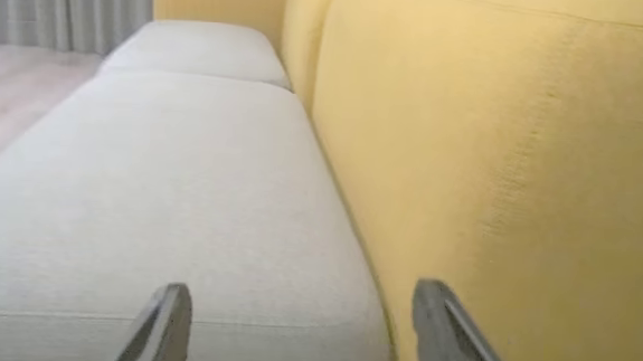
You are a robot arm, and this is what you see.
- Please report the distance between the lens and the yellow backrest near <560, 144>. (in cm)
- Around 45.1 centimeters
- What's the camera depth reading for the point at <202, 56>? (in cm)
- Around 173.5 centimeters
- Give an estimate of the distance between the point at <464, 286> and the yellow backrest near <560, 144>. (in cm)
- Around 15.1 centimeters
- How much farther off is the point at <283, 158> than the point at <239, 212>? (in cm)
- Around 24.5 centimeters
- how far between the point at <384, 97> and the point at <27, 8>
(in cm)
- Around 333.9 centimeters
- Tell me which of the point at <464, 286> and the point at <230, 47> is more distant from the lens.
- The point at <230, 47>
